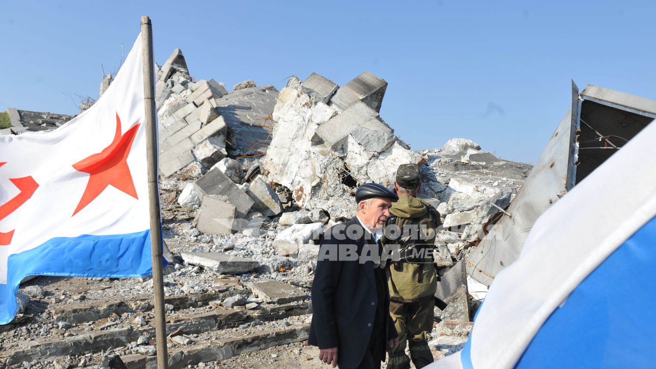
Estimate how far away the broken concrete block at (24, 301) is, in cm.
525.8
